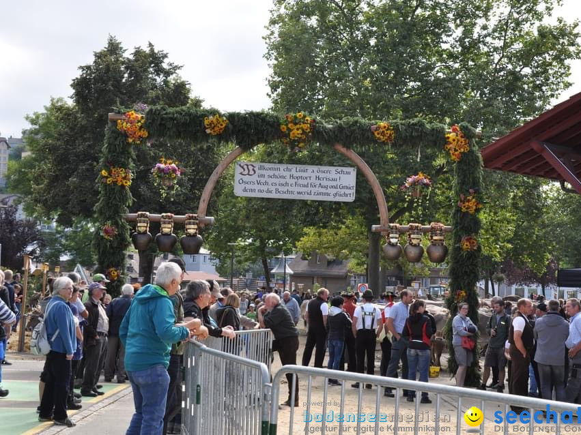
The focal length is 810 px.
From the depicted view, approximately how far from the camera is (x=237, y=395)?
6.35 metres

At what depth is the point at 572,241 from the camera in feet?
186

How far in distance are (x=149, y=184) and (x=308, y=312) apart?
82.8 ft

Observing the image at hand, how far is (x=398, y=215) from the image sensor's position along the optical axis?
3282 centimetres

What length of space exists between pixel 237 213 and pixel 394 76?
47.9 ft

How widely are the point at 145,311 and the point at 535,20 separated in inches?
1219

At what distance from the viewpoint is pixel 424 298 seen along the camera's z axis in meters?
43.1

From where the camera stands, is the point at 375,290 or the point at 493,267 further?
the point at 493,267

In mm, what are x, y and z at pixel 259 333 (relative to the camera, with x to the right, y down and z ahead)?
(-421, 1562, 10815)

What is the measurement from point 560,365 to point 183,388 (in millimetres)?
6147

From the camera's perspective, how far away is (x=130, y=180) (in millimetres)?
15111

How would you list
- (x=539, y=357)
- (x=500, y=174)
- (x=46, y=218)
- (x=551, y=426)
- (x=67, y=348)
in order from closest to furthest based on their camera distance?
(x=551, y=426)
(x=67, y=348)
(x=539, y=357)
(x=500, y=174)
(x=46, y=218)

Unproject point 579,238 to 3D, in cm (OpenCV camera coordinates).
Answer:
(2020, 145, 5614)

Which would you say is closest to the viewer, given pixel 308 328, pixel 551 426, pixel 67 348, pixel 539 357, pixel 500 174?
pixel 551 426

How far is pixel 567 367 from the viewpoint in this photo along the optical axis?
12640 mm

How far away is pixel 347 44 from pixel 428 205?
24.6 ft

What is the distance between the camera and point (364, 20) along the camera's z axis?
34014 millimetres

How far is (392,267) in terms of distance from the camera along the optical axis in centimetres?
4741

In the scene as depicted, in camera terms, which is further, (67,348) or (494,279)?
(494,279)

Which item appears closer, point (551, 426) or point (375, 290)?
point (551, 426)

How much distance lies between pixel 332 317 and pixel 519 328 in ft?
13.1

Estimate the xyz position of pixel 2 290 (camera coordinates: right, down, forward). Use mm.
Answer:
(-4561, 1162, 12783)

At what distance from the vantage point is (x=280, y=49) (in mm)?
35222
